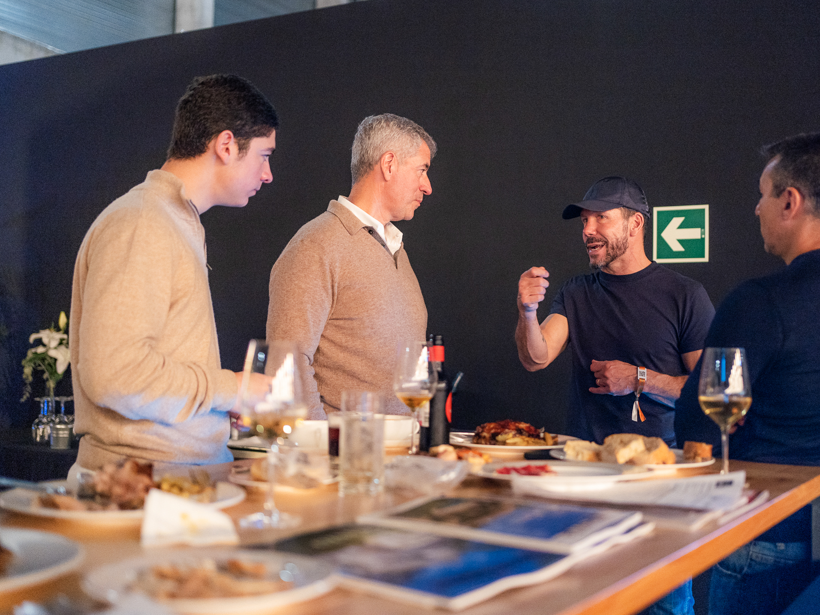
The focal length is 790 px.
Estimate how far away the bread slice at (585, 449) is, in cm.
154.6
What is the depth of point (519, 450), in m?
1.644
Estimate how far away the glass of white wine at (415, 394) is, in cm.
148.3
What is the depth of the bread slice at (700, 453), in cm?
152.9
